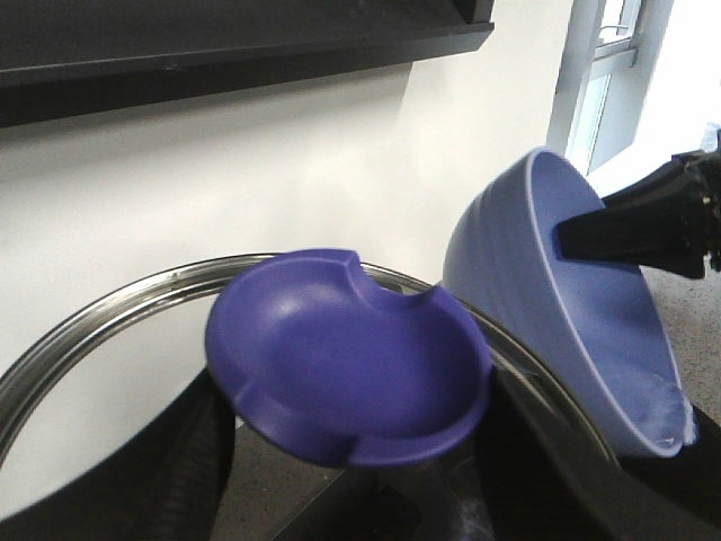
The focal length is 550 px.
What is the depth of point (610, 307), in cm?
31.2
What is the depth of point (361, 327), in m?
0.12
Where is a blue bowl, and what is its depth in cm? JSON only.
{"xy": [584, 315], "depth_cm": 31.3}
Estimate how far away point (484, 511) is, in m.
0.08
